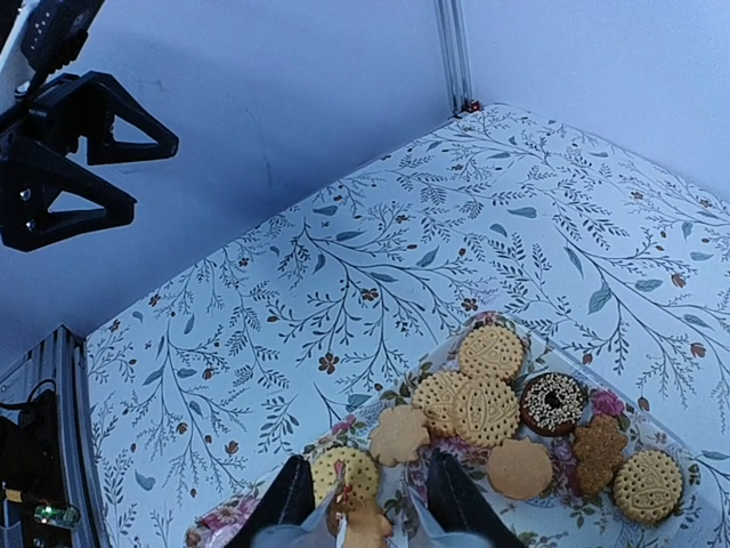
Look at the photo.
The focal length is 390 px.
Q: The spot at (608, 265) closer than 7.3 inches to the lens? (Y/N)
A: N.
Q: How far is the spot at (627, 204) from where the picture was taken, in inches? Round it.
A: Estimated at 14 inches.
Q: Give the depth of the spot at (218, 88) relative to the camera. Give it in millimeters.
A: Estimated at 418 millimeters.
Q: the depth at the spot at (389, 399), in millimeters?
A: I'd estimate 263 millimeters.
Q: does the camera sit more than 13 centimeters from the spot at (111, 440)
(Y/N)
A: Y.
